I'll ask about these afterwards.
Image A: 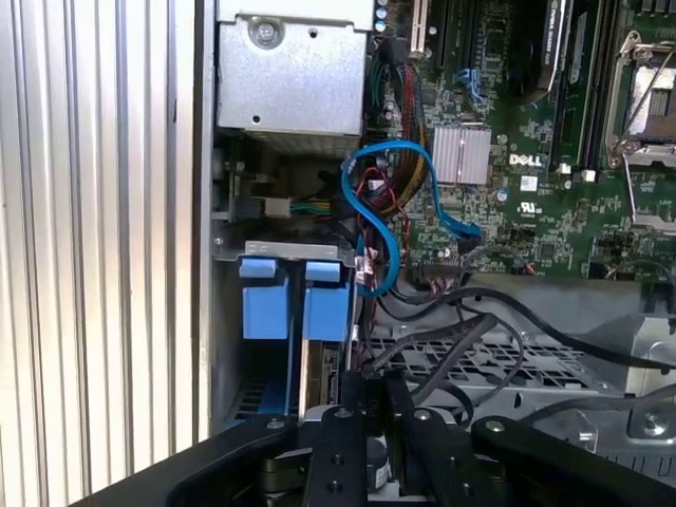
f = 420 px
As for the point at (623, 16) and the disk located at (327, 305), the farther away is the point at (623, 16).
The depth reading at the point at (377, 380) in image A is 13.9 cm.
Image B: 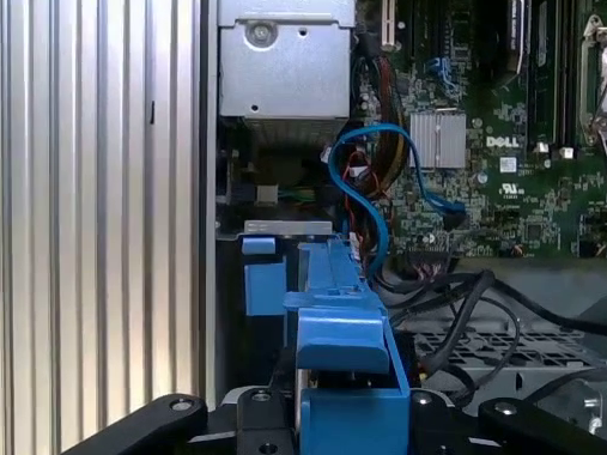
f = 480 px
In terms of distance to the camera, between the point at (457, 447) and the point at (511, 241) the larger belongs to the point at (511, 241).
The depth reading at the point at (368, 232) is 32.1 cm.
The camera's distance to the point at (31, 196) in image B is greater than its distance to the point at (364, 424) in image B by 27.4 cm.
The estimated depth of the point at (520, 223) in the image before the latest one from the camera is 34.0 cm.
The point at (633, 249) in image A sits 34.4 cm from the camera.
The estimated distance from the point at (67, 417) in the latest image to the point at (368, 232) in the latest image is 29.2 cm.
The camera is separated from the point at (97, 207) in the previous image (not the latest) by 34.3 cm.
